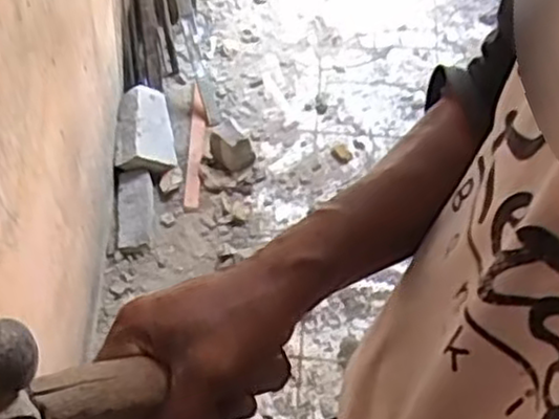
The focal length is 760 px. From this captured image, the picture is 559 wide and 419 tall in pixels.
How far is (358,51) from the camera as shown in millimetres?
1923

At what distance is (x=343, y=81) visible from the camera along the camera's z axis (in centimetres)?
187.5

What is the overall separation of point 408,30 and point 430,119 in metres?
1.538

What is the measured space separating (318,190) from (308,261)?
128.7cm

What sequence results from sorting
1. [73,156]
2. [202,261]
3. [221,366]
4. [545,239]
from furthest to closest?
1. [202,261]
2. [73,156]
3. [221,366]
4. [545,239]

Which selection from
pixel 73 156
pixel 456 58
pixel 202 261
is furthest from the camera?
pixel 456 58

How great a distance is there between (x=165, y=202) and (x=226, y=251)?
0.184 metres

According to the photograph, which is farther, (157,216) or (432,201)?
(157,216)

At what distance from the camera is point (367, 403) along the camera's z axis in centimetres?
46.3

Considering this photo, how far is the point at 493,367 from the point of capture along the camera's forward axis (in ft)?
1.122

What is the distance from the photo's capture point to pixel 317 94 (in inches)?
72.51

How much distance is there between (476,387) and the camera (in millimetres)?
353

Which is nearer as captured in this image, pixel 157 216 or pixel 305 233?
pixel 305 233

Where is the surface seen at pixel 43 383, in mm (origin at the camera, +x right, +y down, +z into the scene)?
(-106, 79, 331)

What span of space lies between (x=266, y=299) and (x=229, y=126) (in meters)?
1.311

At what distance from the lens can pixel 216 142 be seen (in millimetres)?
1694

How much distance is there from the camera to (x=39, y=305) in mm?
1159

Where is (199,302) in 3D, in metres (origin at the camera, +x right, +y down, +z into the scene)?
(-0.042, 0.048, 0.391)

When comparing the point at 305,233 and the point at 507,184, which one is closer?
the point at 507,184

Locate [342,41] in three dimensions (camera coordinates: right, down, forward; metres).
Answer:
(0.155, -0.423, 1.940)

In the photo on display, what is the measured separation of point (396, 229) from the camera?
0.450m

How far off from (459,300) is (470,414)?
0.055 meters

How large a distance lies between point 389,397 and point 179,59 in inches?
59.53
